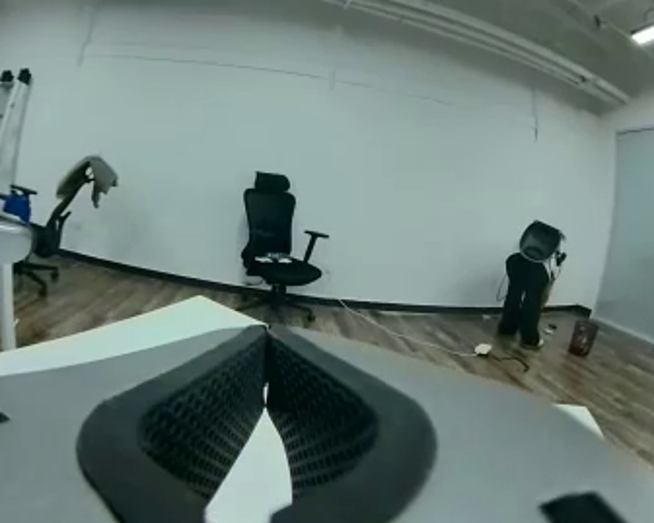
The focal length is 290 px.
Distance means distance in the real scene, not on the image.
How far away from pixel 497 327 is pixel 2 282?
377.3 cm

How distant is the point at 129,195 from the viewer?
2217 mm

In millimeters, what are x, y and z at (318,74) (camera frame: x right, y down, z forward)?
(-27, -1631, 2256)

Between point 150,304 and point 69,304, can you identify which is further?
point 150,304

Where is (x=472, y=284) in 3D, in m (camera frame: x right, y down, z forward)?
(1.536, 0.290, 3.142)

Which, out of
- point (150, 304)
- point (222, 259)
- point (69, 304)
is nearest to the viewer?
point (69, 304)

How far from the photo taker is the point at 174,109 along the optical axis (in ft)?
6.84

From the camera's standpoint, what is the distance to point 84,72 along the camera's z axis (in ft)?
5.85

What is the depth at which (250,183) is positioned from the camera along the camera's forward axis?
2403 mm

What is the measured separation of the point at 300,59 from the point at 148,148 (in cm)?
161.3

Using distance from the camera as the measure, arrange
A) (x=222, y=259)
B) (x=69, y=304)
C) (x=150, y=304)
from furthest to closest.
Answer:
(x=222, y=259)
(x=150, y=304)
(x=69, y=304)

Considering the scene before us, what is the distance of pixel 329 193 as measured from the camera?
2.57 m

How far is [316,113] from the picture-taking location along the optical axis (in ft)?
7.71

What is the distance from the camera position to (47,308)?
1518 millimetres

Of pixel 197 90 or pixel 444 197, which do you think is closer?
pixel 197 90

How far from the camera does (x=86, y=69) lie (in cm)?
177.7

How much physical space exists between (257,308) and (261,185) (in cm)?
102.5

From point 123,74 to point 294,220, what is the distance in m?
2.13

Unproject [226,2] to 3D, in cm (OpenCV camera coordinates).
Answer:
(-84.6, -232.9, 188.5)

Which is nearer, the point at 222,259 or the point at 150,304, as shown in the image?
the point at 150,304

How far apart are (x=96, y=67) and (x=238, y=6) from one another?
1.52 meters

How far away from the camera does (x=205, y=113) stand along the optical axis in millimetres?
2152

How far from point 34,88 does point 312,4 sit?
301.2cm
